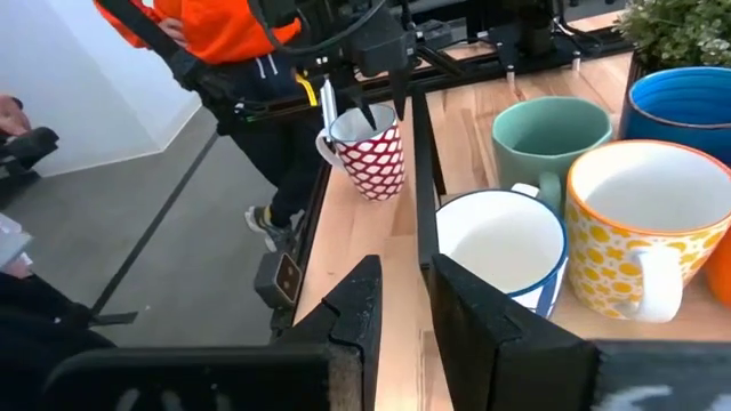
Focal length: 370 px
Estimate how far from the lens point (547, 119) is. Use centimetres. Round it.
It's about 33 cm away.
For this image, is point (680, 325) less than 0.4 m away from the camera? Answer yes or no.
yes
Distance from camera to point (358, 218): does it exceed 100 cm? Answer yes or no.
no
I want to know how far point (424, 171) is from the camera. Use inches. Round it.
Depth: 9 in.
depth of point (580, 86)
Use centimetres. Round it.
The camera is 58 cm from point (580, 86).
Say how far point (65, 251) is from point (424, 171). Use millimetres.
About 2881 mm apart.
